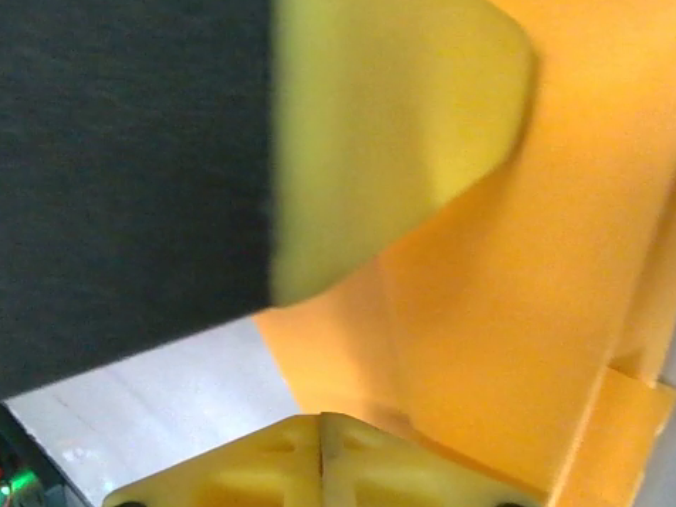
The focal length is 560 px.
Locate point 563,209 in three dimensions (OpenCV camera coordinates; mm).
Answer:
(29, -6, 73)

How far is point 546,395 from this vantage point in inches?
3.25

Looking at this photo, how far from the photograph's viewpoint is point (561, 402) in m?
0.081

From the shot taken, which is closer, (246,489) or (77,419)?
(246,489)

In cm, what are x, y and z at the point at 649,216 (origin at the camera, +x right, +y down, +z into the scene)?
(3.6, -0.4, 6.6)

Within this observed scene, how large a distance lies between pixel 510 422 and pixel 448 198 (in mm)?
43

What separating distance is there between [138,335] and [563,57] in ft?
0.188

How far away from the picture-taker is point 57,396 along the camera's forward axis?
0.807ft

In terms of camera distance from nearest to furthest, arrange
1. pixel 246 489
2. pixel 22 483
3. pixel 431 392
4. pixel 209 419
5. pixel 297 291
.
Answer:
pixel 297 291
pixel 246 489
pixel 431 392
pixel 209 419
pixel 22 483

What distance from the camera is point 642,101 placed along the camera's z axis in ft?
0.207

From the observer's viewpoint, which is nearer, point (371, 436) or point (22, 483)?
point (371, 436)

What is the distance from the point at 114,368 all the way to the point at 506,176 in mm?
159

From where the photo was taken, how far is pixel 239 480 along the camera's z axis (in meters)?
0.071

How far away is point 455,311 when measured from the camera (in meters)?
0.089

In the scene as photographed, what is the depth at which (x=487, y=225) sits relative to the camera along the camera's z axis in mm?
81

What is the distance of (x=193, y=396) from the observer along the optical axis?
0.157 metres

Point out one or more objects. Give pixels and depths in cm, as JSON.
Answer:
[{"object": "folded paper", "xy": [573, 257], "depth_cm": 7.4}]

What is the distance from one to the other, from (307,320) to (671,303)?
6.5 cm
